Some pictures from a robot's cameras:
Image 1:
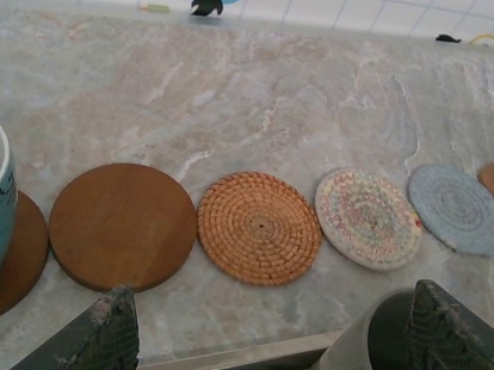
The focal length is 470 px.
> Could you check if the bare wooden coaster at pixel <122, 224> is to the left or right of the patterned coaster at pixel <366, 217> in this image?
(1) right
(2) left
(2)
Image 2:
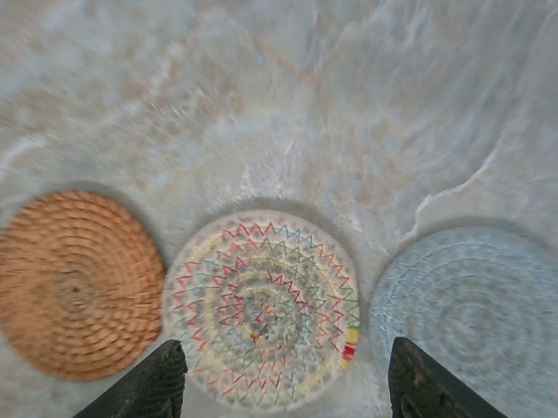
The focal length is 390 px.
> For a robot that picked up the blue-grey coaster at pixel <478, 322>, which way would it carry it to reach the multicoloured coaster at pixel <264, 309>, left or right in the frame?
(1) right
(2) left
(2)
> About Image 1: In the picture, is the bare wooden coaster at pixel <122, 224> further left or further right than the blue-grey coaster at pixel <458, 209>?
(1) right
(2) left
(2)
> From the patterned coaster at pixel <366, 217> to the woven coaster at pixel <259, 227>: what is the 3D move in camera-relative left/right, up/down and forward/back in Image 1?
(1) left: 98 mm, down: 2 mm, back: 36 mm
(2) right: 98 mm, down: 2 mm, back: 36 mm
(1)
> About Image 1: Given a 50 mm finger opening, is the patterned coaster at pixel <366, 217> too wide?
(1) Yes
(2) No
(1)
